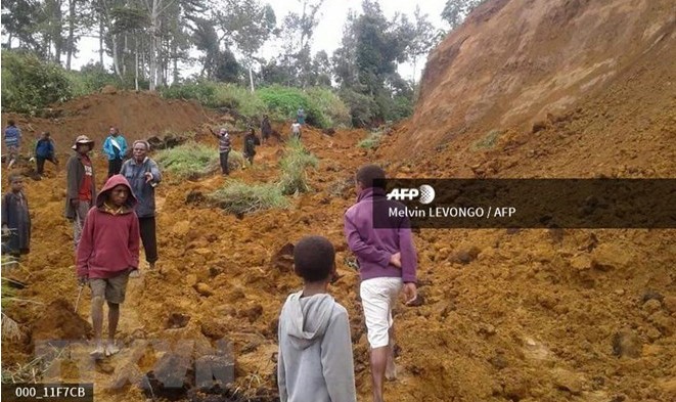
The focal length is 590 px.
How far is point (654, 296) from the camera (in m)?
4.926
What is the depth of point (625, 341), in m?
4.332
